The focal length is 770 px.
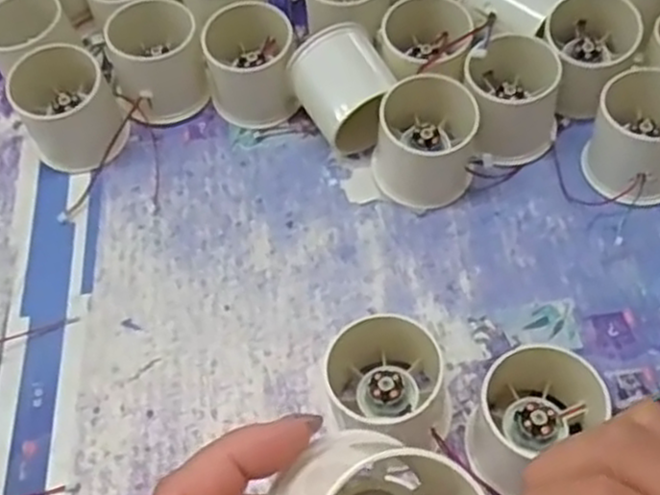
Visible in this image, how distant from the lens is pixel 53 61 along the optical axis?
457 mm

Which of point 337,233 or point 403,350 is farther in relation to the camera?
point 337,233

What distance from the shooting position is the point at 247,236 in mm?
428

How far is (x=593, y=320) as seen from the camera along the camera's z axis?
0.378 m

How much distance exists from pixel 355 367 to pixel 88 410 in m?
0.133

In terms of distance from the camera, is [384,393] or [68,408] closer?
[384,393]

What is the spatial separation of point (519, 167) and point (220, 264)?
17.7 centimetres

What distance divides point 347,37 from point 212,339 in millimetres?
182

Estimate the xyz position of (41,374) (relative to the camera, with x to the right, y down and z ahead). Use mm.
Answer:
(-145, 64, 393)

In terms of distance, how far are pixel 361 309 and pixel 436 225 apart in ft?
0.214

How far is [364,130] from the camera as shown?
423 millimetres

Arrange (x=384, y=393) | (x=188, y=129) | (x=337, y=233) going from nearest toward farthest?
(x=384, y=393) < (x=337, y=233) < (x=188, y=129)

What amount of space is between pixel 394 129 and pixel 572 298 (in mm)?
133

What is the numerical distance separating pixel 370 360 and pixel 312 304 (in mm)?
54

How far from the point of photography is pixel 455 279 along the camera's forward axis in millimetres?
400

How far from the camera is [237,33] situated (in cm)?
46.6

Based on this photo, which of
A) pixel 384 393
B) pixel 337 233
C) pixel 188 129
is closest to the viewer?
pixel 384 393

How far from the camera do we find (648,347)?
1.210 ft

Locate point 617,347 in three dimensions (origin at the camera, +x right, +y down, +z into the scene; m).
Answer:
(0.140, 0.049, 0.371)

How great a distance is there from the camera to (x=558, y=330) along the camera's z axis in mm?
379

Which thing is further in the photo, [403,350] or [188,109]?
[188,109]

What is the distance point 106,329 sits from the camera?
15.90 inches

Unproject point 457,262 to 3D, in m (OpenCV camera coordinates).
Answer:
(0.068, 0.008, 0.406)
